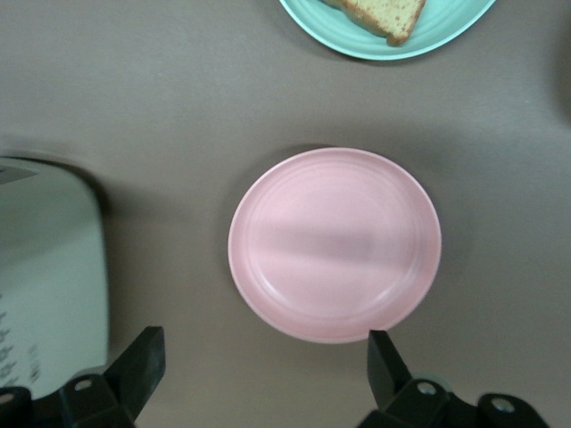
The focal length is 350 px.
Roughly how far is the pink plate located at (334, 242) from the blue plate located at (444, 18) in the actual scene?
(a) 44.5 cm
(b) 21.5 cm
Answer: (b)
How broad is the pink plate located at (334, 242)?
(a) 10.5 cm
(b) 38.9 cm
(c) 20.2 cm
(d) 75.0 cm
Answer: (c)
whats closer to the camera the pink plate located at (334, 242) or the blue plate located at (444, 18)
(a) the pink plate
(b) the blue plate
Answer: (b)
